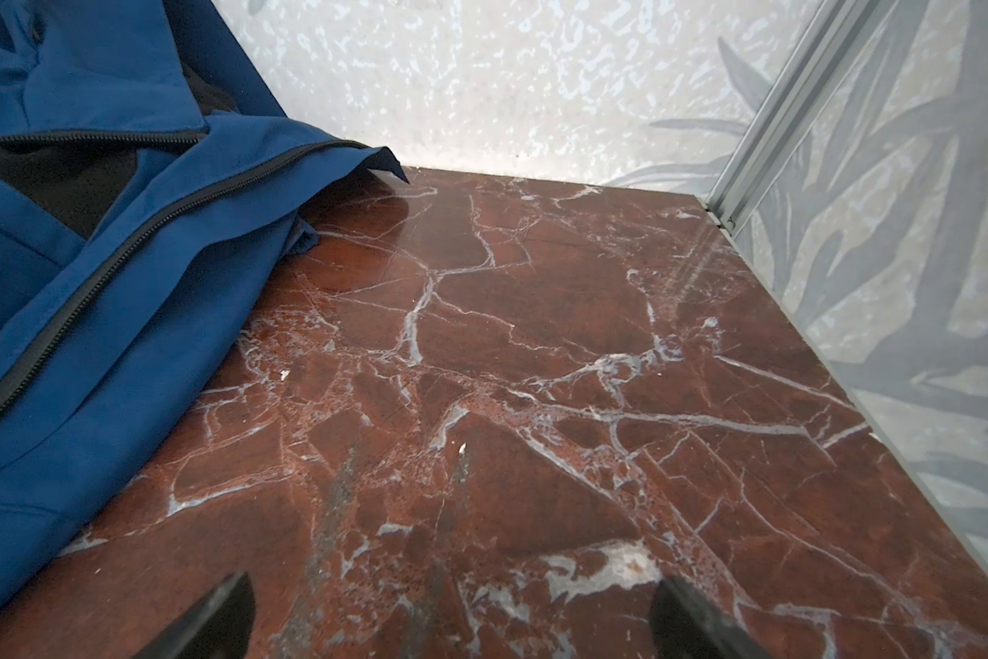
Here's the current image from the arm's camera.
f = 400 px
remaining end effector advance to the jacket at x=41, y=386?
8.1 cm.

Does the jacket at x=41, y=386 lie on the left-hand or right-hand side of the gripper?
Left.

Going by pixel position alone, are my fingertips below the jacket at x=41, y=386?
Yes.

